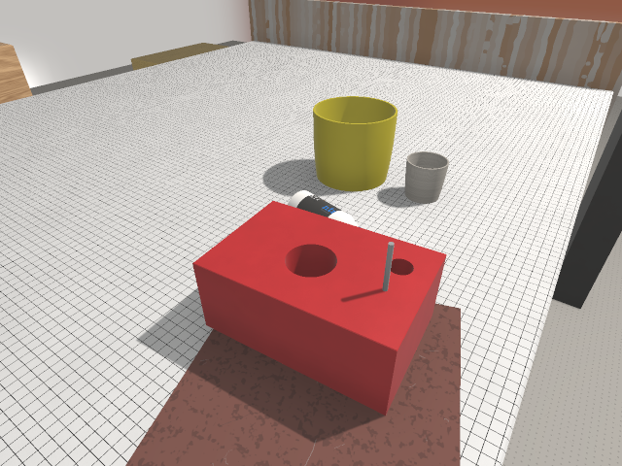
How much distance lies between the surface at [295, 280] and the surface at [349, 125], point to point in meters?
about 0.27 meters
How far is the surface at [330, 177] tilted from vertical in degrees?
about 6°
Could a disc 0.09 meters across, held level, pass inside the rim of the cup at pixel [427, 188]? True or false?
false
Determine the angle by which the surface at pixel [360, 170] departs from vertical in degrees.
about 4°
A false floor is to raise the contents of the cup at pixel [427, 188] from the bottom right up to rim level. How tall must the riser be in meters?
about 0.05 meters
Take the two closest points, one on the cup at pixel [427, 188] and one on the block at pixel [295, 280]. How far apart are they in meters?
about 0.18 meters
